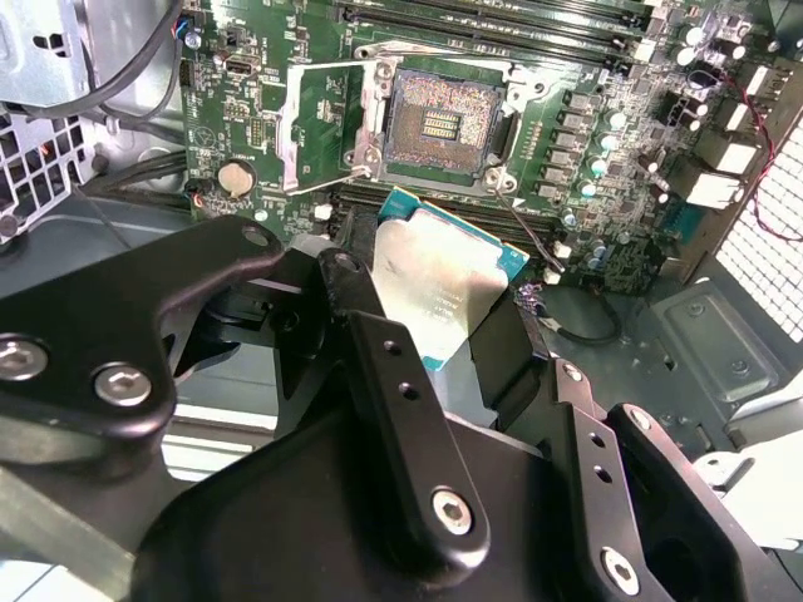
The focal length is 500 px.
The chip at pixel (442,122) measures 6 cm across.
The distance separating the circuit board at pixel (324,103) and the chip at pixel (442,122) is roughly 7 cm.
